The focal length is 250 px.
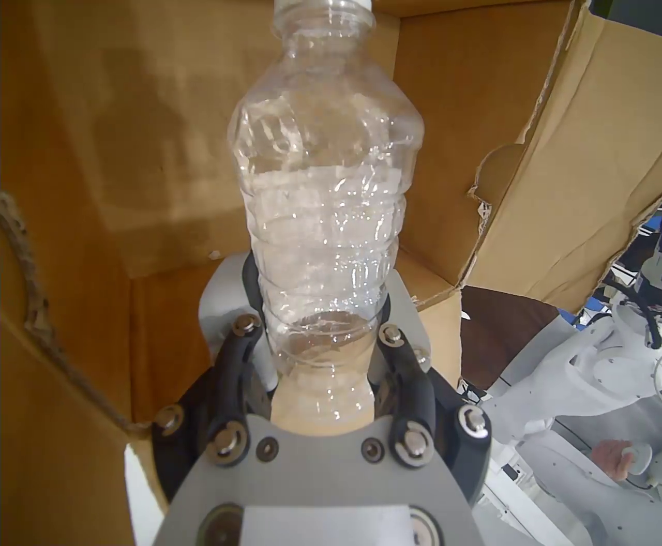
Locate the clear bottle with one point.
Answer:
(324, 206)

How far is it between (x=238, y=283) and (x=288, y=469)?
7.1 cm

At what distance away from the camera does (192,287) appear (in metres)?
0.224

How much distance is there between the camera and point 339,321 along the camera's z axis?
0.101 m

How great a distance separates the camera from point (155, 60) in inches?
6.31

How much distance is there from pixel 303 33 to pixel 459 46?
0.201 meters

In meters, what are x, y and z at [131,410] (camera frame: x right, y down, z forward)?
(-0.111, 0.079, 0.137)

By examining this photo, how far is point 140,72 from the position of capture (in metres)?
0.160

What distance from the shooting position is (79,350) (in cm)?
10.8

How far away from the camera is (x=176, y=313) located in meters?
0.198

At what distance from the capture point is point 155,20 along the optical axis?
0.485 ft

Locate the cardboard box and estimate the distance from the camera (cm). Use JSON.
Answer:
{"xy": [77, 154], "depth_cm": 16.4}

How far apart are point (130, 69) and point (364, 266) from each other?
0.213m

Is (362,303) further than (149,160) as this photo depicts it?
No

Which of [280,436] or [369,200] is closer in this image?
[280,436]

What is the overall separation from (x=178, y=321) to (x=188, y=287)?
4.2 cm

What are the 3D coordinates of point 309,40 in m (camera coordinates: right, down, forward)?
(-0.004, -0.073, 0.073)

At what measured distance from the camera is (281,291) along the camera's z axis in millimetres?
99

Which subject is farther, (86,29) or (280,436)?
(86,29)
